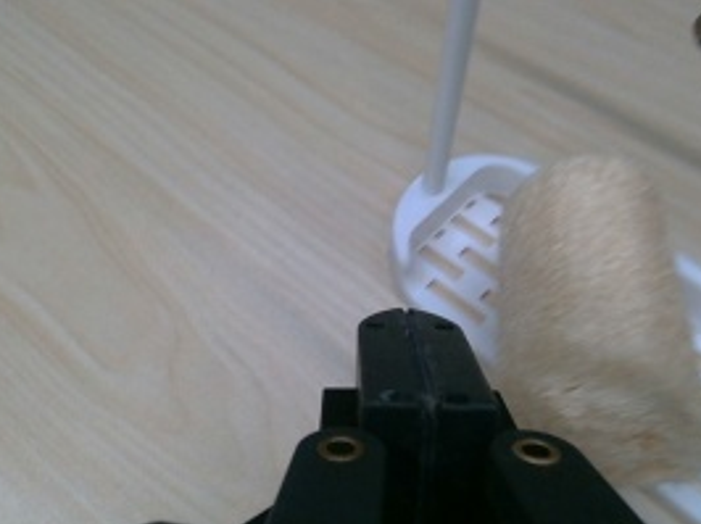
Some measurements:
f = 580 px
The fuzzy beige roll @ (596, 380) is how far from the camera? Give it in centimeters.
Roughly 12.1 cm.
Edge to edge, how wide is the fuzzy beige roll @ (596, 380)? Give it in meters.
Looks like 0.042 m.
